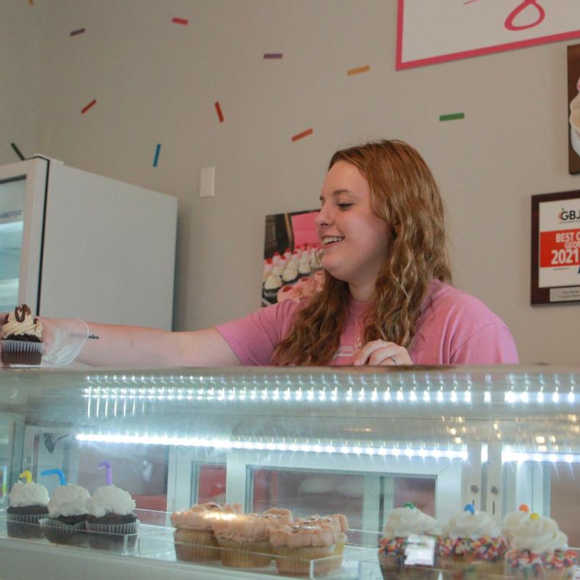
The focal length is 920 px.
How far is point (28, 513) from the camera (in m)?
1.640
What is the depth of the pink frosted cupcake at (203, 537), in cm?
143.6
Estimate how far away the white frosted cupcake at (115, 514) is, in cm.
157.3
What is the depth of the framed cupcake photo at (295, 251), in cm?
361.3
